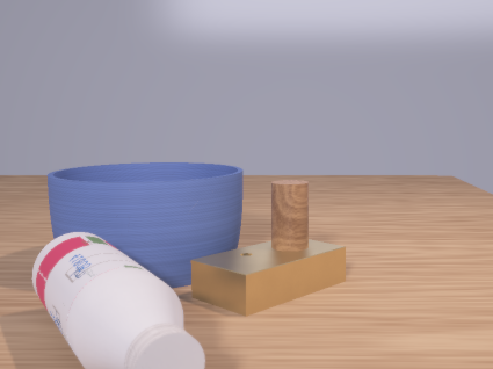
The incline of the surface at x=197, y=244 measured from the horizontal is 82°.
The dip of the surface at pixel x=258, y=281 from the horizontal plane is 90°.
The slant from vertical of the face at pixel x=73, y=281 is 44°.
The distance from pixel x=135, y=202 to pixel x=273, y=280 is 0.111 metres.
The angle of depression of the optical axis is 7°.
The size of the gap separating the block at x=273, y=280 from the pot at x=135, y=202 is 0.017 metres.
